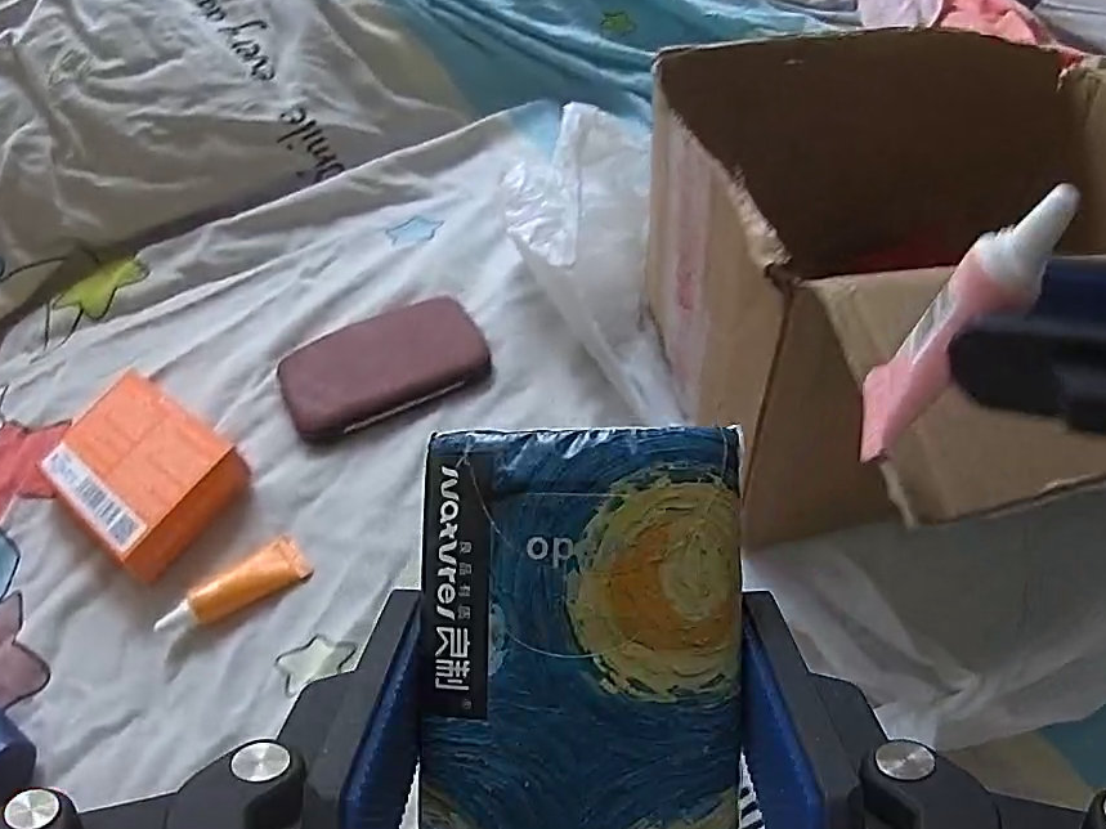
If this photo were flipped horizontally, left to right, would the tissue pack be on the left or right side of the orange tube? Answer: Left
If the camera image were flipped horizontally, on which side of the orange tube would the tissue pack appear, left or right? Answer: Left
Hooking the large cardboard box located at 798,155 and towing it rightward across the picture would take it which way, toward the centre or away from the centre? Answer: Away from the centre
